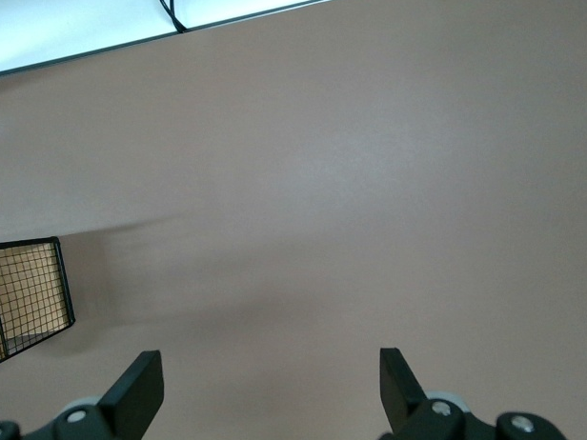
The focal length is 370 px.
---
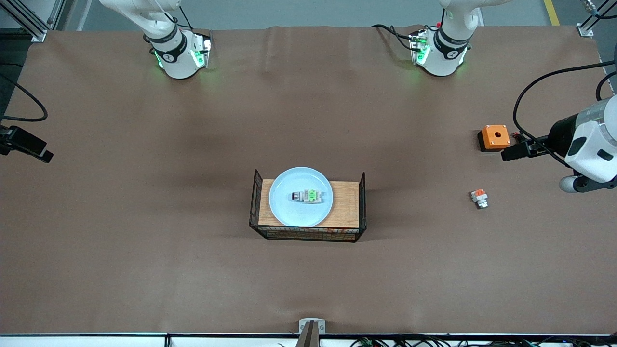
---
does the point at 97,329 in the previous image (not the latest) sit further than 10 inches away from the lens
Yes
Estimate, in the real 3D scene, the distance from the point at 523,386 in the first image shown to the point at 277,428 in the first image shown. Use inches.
About 17 inches
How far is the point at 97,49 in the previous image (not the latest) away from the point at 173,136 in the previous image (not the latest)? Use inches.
About 8 inches
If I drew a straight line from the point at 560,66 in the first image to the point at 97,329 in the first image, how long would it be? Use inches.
About 35 inches
